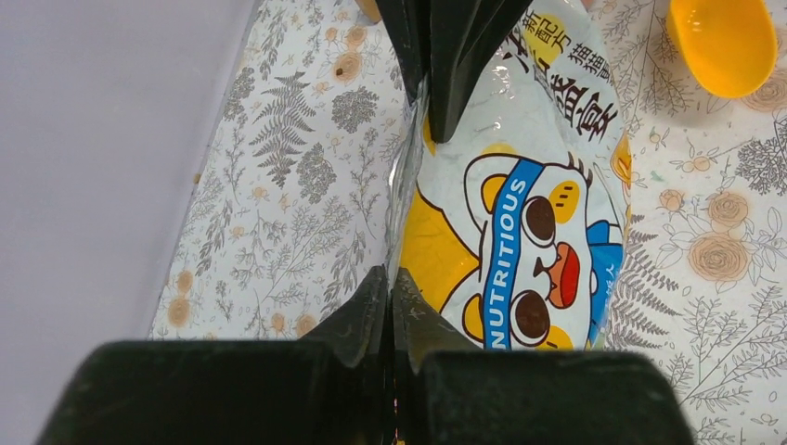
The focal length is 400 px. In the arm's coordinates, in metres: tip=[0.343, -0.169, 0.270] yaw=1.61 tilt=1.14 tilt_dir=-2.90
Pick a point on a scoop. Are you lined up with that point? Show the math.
Scoop: pixel (722, 32)
Spot straight below the gripper: (498, 301)
Gap right in the picture: about 0.200 m
Gap up in the picture: about 0.218 m
Picture right, in the arm's axes = (cos(yaw), sin(yaw)) = (cos(1.61), sin(1.61)) = (-0.039, 0.999)
Picture up, in the arm's axes = (-sin(yaw), cos(yaw)) = (-0.999, -0.039)
Move = gap right * picture right + gap up * picture up = 0.200 * (-0.039, 0.999) + 0.218 * (-0.999, -0.039) = (-0.226, 0.191) m
Goal = tip + move = (0.343, -0.169) + (-0.226, 0.191) = (0.117, 0.022) m
Distance to move = sqrt((-0.226)^2 + 0.191^2) = 0.296 m
Lined up (within 0.02 m)? 0.296 >= 0.02, so no
